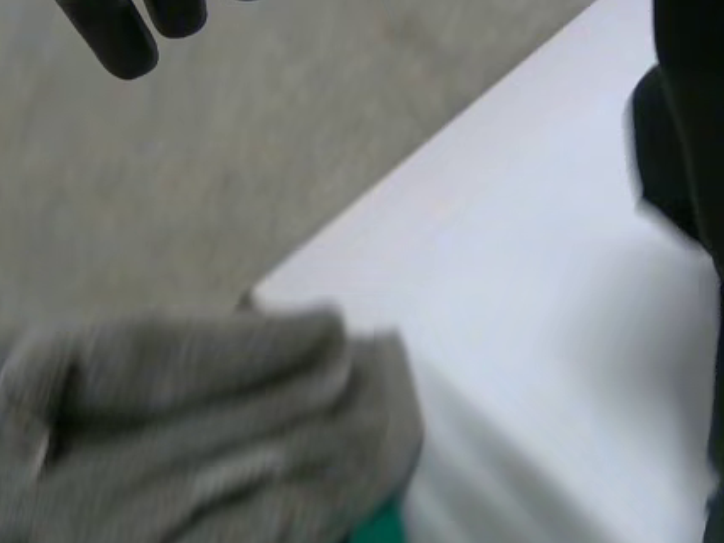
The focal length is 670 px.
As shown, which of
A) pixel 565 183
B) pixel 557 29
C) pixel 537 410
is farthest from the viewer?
pixel 557 29

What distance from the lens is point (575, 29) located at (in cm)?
69.9

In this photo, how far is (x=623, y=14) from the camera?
26.25 inches

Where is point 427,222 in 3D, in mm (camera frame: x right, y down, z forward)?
(57, -43, 575)

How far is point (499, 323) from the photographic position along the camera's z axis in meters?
0.434

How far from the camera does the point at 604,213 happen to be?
1.510 ft

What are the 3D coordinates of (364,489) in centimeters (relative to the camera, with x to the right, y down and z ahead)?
(0.1, 10.6, 32.9)

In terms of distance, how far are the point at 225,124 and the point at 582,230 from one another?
0.354 metres

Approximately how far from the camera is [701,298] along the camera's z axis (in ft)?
1.218

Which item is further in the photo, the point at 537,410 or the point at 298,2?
the point at 298,2

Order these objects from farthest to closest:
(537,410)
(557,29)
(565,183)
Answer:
(557,29) > (565,183) > (537,410)

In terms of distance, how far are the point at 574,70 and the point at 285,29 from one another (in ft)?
0.936

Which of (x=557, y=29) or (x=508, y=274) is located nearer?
(x=508, y=274)

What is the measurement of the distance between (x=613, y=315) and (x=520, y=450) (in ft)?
0.333

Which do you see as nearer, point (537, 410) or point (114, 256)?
point (537, 410)

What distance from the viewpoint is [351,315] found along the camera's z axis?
1.755 feet

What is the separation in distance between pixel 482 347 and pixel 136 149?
0.380 metres

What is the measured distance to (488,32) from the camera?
2.300 feet

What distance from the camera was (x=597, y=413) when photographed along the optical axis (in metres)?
0.348

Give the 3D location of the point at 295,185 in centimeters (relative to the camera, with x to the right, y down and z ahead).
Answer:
(-6.8, -8.9, 67.7)

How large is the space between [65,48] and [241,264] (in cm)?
25.7

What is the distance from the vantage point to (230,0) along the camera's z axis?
602 millimetres

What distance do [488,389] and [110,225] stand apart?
404 mm
